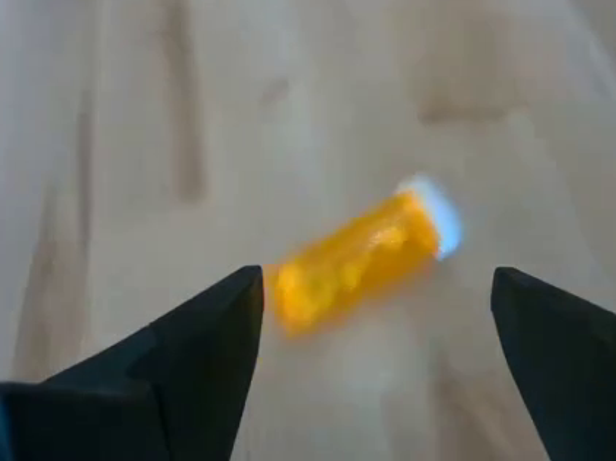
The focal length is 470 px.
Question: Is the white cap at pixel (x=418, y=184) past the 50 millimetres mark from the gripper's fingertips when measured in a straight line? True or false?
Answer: true

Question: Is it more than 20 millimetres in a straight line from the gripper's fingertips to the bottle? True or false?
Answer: true

